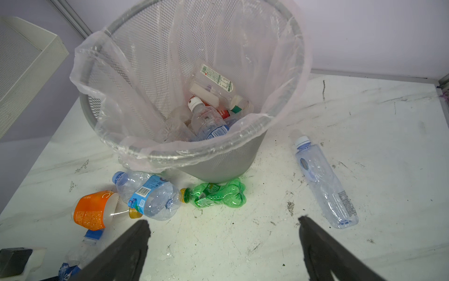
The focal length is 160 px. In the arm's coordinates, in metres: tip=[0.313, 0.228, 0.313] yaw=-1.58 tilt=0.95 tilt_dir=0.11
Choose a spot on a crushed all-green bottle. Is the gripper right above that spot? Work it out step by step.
Crushed all-green bottle: pixel (208, 194)
Going straight down, the gripper lands at: (241, 222)
Offset right in the picture ≈ -0.065 m
Offset up in the picture ≈ 0.050 m
Picture right, in the arm's axes = (cos(yaw), sin(yaw)) = (cos(-1.58), sin(-1.58)) = (-0.009, -1.000)
Picture up, in the arm's axes = (-sin(yaw), cos(yaw)) = (1.000, -0.009)
Move = offset right * picture right + offset up * picture up = -0.065 * (-0.009, -1.000) + 0.050 * (1.000, -0.009) = (0.051, 0.065) m
New position = tip + move = (0.313, 0.228) + (0.051, 0.065) = (0.364, 0.293) m
Distance to move = sqrt(0.051^2 + 0.065^2) = 0.083 m
Lined up (within 0.02 m)? 0.083 >= 0.02, so no
